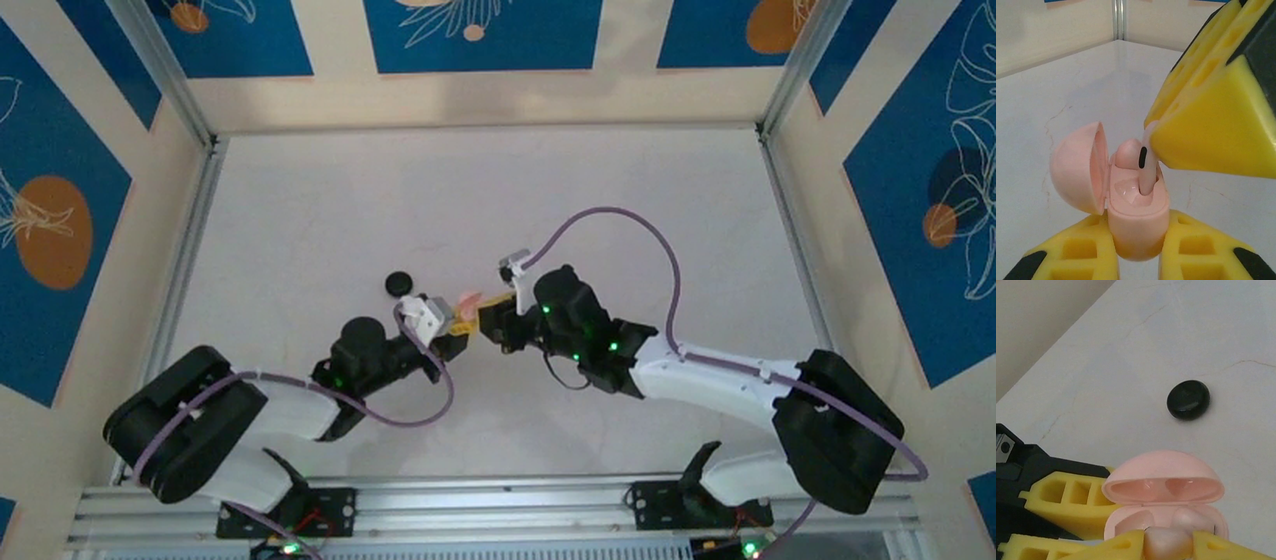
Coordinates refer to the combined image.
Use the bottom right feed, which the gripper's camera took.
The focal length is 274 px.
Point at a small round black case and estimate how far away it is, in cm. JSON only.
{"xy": [1188, 400], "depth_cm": 29.6}
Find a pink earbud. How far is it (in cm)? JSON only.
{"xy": [1167, 546], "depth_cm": 8.3}
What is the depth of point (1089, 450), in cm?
34.5
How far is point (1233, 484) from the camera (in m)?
0.245
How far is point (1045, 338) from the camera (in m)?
0.603
